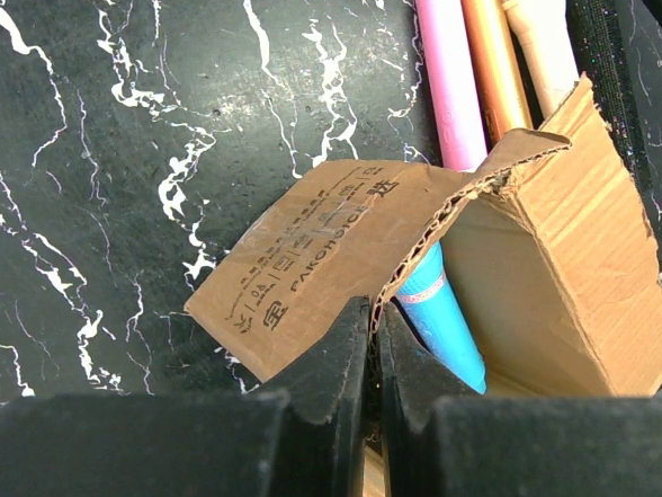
Q1. What's the z-distance of the teal mic at pixel (450,326) from the camera (cm)?
A1. 31.1

Q2. With the surface at (140,104) as zero, what's the depth of the surface at (642,167) (cm)?
A2. 8.6

Q3. From the camera's point of view, is the surface at (386,109) more than 87 centimeters away?
A3. No.

